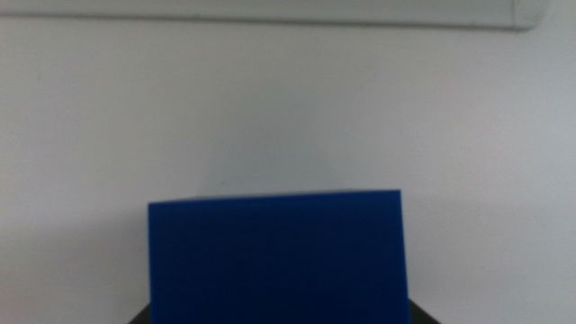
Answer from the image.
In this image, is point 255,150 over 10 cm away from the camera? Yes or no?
yes
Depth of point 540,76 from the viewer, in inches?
6.6 in
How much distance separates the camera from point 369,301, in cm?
11.1 cm
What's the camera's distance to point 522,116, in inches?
6.5 in
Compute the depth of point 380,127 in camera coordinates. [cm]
15.9 cm
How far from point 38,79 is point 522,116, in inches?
7.6 in
